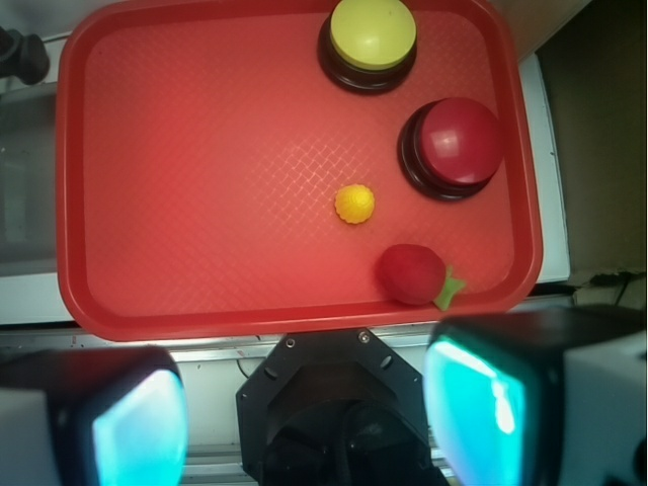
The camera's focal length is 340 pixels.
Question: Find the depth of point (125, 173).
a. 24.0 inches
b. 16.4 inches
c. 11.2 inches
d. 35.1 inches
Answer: c.

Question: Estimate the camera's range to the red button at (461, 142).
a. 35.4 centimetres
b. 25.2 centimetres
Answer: b.

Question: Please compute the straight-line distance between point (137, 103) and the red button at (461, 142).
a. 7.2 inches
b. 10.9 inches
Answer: b.

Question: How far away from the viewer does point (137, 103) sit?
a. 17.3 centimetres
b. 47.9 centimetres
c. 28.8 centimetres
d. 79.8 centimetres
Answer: c.

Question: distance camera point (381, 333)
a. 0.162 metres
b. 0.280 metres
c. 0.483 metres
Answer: b.

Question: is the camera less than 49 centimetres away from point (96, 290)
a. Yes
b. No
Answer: a.

